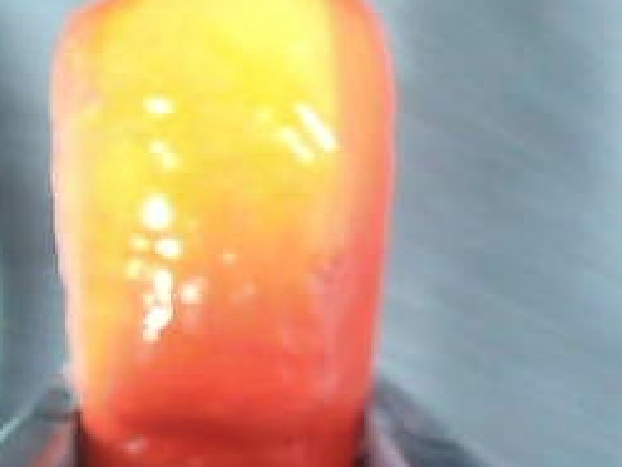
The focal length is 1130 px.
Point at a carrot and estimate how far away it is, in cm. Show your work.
Position in the image: (221, 91)
Endpoints: (71, 371), (369, 371)
Size in pixels = 369 - 71 = 298 px
Real size: about 3.0 cm
Depth = focal length * real size / size in pixels = 1130 * 3.0 / 298 = 11.4 cm
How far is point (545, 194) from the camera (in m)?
0.199
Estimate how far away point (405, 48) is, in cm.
21.1
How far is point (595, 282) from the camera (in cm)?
19.4
